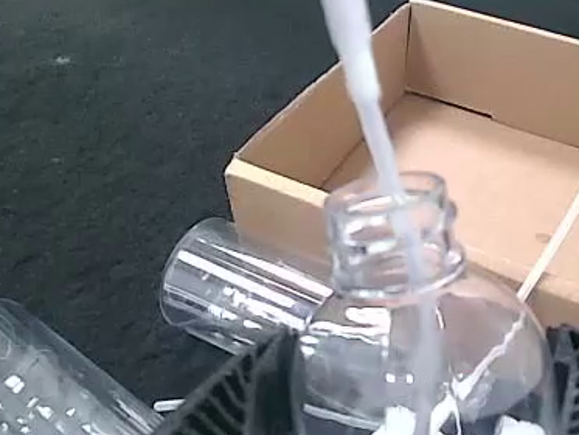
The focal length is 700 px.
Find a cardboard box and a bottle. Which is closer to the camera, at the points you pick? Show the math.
Cardboard box: at (500, 106), depth ~ 36.0 cm
Bottle: at (407, 303), depth ~ 11.1 cm
Comparison: 11.1 < 36.0
Answer: bottle
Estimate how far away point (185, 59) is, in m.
0.397
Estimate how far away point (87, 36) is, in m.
0.411
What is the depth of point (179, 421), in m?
0.102
